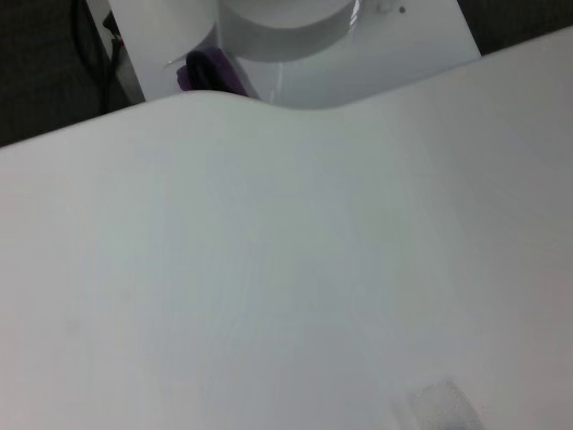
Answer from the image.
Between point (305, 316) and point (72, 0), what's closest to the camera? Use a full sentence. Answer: Between point (305, 316) and point (72, 0), the one closer to the camera is point (305, 316).
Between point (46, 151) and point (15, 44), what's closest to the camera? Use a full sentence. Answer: Between point (46, 151) and point (15, 44), the one closer to the camera is point (46, 151).
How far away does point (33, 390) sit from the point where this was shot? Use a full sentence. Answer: The distance from the camera to point (33, 390) comes out to 22.7 centimeters.
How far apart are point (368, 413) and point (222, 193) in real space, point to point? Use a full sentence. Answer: As the crow flies, point (368, 413) to point (222, 193) is 9.5 centimeters.
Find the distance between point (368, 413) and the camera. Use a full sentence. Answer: Point (368, 413) sits 23.2 centimeters from the camera.
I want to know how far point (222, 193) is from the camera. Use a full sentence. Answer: The camera sees point (222, 193) at a depth of 24.2 centimeters.
